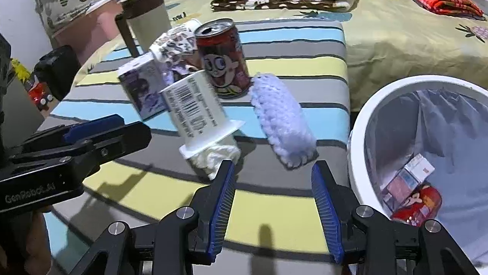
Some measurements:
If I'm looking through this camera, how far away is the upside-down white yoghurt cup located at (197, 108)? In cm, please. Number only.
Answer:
18.8
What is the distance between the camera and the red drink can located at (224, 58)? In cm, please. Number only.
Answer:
25.0
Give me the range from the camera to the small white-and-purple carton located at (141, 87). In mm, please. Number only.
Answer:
258
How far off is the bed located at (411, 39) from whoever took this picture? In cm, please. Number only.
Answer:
47.8
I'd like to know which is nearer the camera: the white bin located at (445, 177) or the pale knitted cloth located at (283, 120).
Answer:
pale knitted cloth
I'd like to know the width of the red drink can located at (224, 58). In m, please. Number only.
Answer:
0.050
